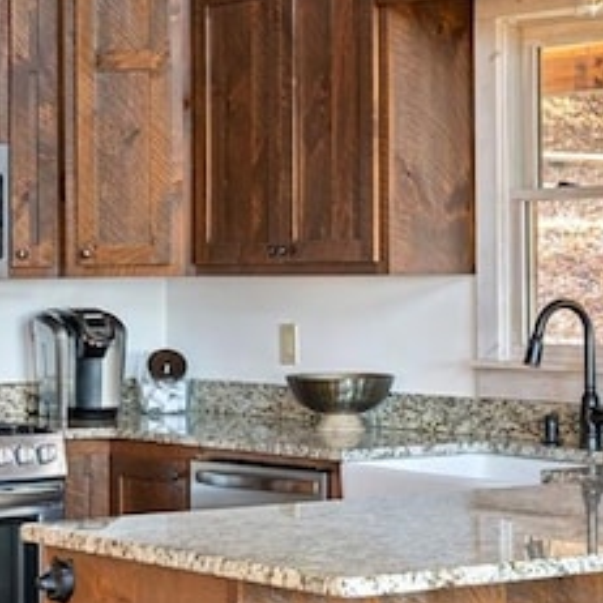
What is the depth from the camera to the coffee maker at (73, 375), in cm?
657.8
